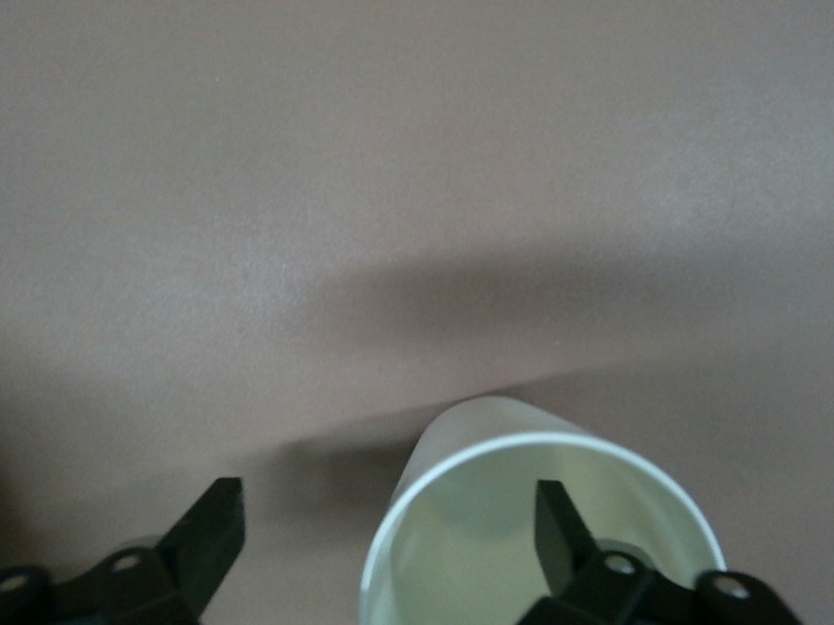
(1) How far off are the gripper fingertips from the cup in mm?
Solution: 37 millimetres
